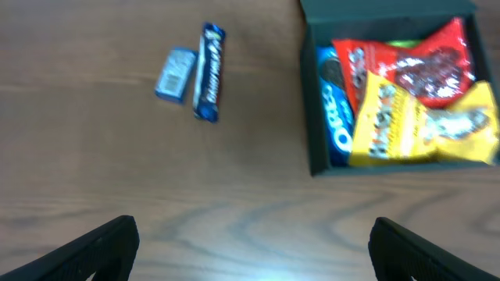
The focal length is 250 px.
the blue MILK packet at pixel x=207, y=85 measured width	34 mm
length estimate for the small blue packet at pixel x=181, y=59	79 mm
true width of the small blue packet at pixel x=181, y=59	40 mm
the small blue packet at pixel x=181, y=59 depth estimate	362 mm
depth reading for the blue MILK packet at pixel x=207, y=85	350 mm
